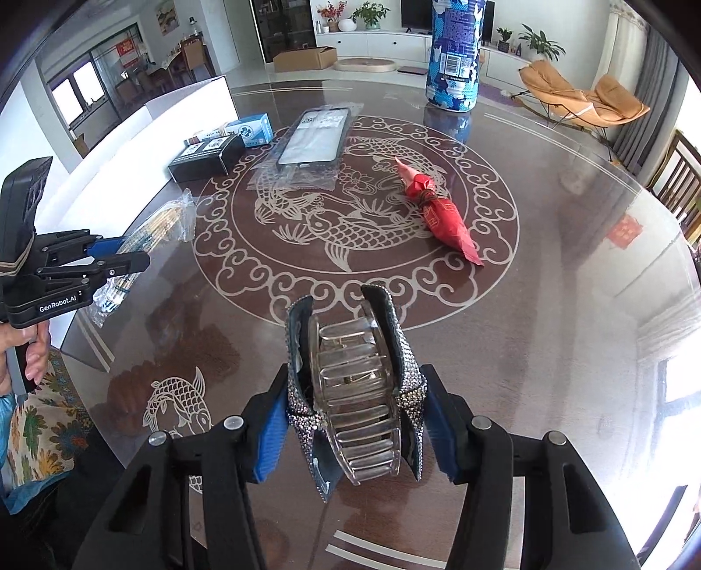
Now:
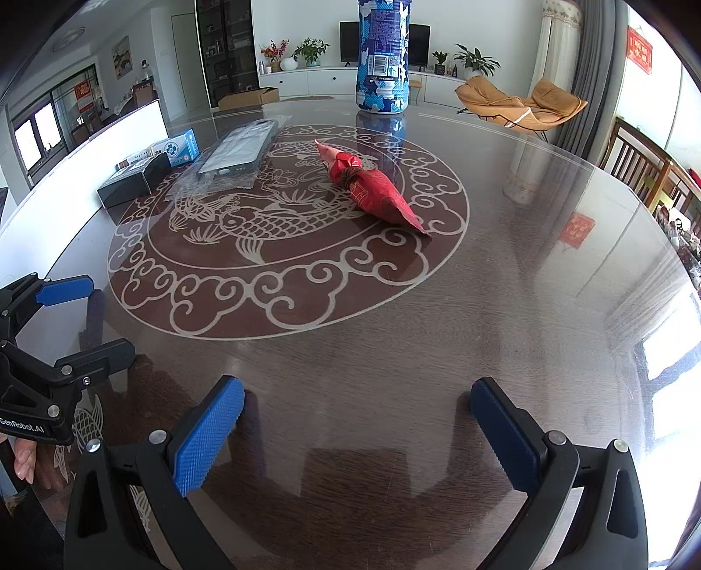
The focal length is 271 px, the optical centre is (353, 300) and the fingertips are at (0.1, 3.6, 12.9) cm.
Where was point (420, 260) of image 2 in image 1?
[472, 286]
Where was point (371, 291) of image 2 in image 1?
[433, 308]
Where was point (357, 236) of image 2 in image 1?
[426, 257]
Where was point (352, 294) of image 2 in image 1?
[419, 309]
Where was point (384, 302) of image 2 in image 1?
[441, 318]
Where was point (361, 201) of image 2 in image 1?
[433, 226]
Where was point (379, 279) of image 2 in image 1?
[440, 298]
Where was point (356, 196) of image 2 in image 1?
[429, 221]
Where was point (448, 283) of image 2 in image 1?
[489, 308]
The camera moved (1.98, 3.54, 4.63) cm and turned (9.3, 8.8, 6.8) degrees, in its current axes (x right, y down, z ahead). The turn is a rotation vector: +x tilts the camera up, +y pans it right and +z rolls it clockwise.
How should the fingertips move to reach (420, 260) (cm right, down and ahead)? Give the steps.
Match in image 1: (472, 286)
Lens distortion: small
Without the rotation = (472, 286) rotated by (-9.3, -8.8, -6.8) degrees = (425, 319)
Parallax in y = 319 - 260 = 59 px
Pixels from centre = 319 - 300 = 19 px
Depth = (focal length × move down - pixels from centre × move ahead) / parallax = (271 × 3.54 - 19 × 4.63) / 59 = (959.34 - 87.97) / 59 = 871.37 / 59 = 14.8 cm
Right of the camera = (x - centre x) × depth / focal length = (420 - 353) × 14.8 / 271 = 3.7 cm
Down from the camera = (y - centre y) × depth / focal length = (260 - 300) × 14.8 / 271 = -2.2 cm
Offset = (right, down, depth) - fingertips = (3.7, -2.2, 14.8) - (0.1, 3.6, 12.9) = (3.6, -5.8, 1.9) cm
Is that point where the fingertips would close? no
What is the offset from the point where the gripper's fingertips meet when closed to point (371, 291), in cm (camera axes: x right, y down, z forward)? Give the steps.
Match in image 1: (433, 308)
Lens distortion: small
Without the rotation = (433, 308) rotated by (-9.3, -8.8, -6.8) degrees = (393, 345)
Parallax in y = 345 - 291 = 54 px
Pixels from centre = 345 - 300 = 45 px
Depth = (focal length × move down - pixels from centre × move ahead) / parallax = (271 × 3.54 - 45 × 4.63) / 54 = (959.34 - 208.35) / 54 = 750.99 / 54 = 13.9 cm
Right of the camera = (x - centre x) × depth / focal length = (371 - 353) × 13.9 / 271 = 0.9 cm
Down from the camera = (y - centre y) × depth / focal length = (291 - 300) × 13.9 / 271 = -0.5 cm
Offset = (right, down, depth) - fingertips = (0.9, -0.5, 13.9) - (0.1, 3.6, 12.9) = (0.8, -4.1, 1.0) cm
Is that point where the fingertips would close? no
